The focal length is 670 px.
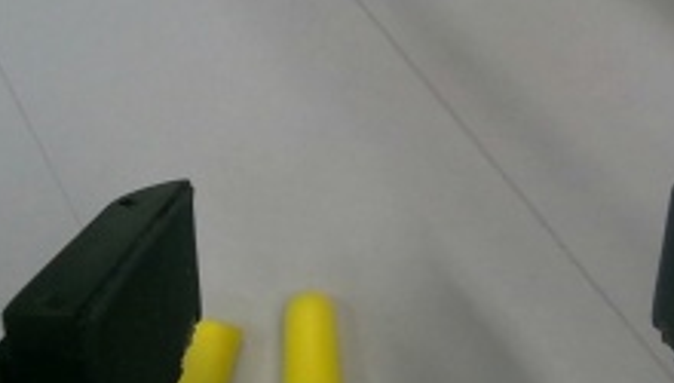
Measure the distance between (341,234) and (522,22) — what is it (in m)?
0.078

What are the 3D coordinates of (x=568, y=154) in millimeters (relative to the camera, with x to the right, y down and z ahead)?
(58, -9, 164)

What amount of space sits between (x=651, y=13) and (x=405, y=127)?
7.6 centimetres

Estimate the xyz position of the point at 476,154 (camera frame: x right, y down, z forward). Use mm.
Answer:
(35, -9, 165)

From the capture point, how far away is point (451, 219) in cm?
15.9

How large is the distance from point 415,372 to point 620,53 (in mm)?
100

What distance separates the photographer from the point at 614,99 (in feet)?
0.554

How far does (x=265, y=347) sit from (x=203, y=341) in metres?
0.017

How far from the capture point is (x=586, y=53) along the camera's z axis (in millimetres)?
175

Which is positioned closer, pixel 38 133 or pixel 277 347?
pixel 277 347

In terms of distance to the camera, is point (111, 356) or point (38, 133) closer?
point (111, 356)

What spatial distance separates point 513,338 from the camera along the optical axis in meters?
0.147

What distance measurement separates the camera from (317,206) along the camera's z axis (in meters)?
0.162

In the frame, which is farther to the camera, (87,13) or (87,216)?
(87,13)

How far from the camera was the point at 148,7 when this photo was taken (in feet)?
0.622

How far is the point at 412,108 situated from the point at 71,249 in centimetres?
10.9

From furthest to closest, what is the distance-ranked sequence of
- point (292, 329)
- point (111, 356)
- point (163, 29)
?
point (163, 29) → point (292, 329) → point (111, 356)

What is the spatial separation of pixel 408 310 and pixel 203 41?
9.2 centimetres

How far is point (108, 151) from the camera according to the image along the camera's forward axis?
0.564ft

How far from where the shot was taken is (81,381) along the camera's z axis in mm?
67

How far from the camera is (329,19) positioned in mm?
185

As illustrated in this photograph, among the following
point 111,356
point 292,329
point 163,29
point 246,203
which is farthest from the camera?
point 163,29

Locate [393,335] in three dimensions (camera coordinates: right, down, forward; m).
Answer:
(0.013, 0.032, 0.149)
